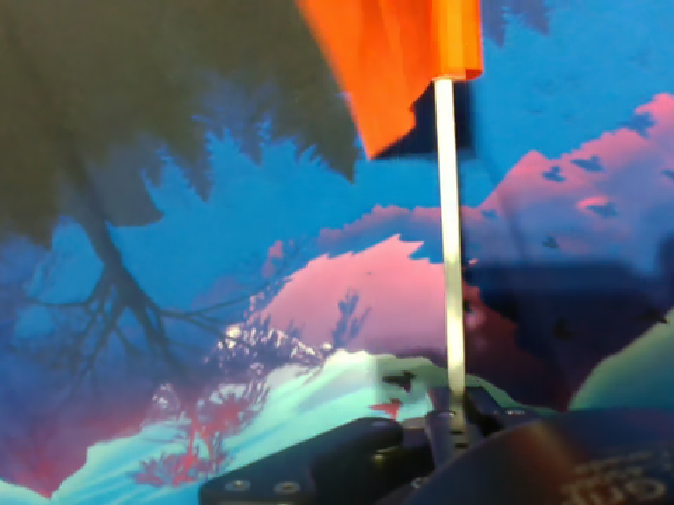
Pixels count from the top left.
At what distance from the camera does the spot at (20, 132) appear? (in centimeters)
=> around 39.3 cm
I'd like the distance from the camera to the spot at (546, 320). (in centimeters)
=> around 37.9 cm
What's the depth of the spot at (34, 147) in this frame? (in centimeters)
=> around 39.3 cm
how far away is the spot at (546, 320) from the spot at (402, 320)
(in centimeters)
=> around 8.7 cm
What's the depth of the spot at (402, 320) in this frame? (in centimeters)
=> around 38.8 cm
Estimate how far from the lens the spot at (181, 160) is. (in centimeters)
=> around 38.6 cm
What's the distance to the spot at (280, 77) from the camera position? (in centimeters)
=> around 37.2 cm
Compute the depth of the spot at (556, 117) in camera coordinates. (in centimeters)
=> around 36.0 cm
